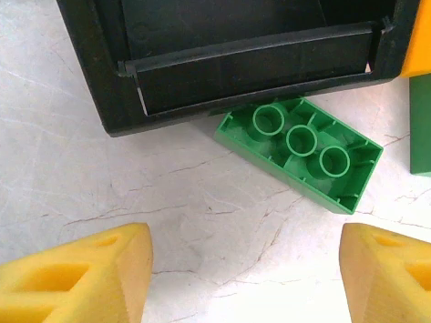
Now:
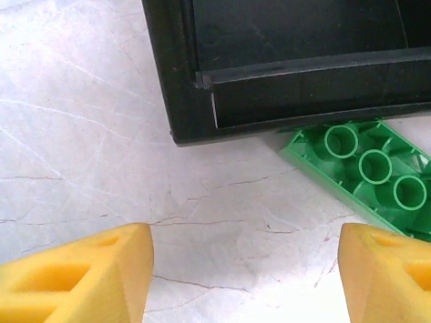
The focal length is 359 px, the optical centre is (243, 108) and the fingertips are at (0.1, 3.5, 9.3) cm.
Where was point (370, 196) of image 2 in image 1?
[300, 168]
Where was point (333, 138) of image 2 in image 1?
[263, 119]
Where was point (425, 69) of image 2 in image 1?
[334, 46]
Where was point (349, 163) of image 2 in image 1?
[280, 141]
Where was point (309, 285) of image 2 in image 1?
[253, 259]
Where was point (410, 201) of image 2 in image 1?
[336, 169]
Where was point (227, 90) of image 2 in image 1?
[152, 77]
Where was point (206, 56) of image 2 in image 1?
[138, 52]
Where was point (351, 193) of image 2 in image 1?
[281, 167]
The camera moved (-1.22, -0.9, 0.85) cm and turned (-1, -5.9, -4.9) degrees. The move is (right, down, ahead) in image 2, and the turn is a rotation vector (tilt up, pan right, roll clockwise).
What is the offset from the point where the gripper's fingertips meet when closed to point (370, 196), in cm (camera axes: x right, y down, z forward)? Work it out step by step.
Same point in image 1: (300, 168)
Lens distortion: small
Without the rotation = (300, 168) rotated by (1, 5.9, 4.9) degrees = (333, 169)
Parallax in x = 333 − 370 = -37 px
Pixels from centre = 333 − 243 = 90 px
Depth = (focal length × move right − pixels from centre × move ahead) / parallax = (359 × (-1.22) − 90 × 0.85) / (-37) = (-437.98 − 76.5) / (-37) = -514.48 / (-37) = 13.9 cm
Right of the camera = (x − centre x) × depth / focal length = (370 − 243) × 13.9 / 359 = 4.9 cm
Down from the camera = (y − centre y) × depth / focal length = (196 − 108) × 13.9 / 359 = 3.4 cm
From the fingertips = (right, down, depth) − fingertips = (4.9, 3.4, 13.9) − (0.1, 3.5, 9.3) = (4.8, -0.1, 4.6) cm
Between the fingers? no
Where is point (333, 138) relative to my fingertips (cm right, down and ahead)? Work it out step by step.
Same point in image 1: (263, 119)
Lens distortion: small
Without the rotation = (263, 119) rotated by (1, 5.9, 4.9) degrees = (300, 116)
Parallax in x = 300 − 333 = -33 px
Pixels from centre = 300 − 243 = 57 px
Depth = (focal length × move right − pixels from centre × move ahead) / parallax = (359 × (-1.22) − 57 × 0.85) / (-33) = (-437.98 − 48.45) / (-33) = -486.43 / (-33) = 14.7 cm
Right of the camera = (x − centre x) × depth / focal length = (333 − 243) × 14.7 / 359 = 3.7 cm
Down from the camera = (y − centre y) × depth / focal length = (138 − 108) × 14.7 / 359 = 1.2 cm
From the fingertips = (right, down, depth) − fingertips = (3.7, 1.2, 14.7) − (0.1, 3.5, 9.3) = (3.6, -2.3, 5.4) cm
Between the fingers? no
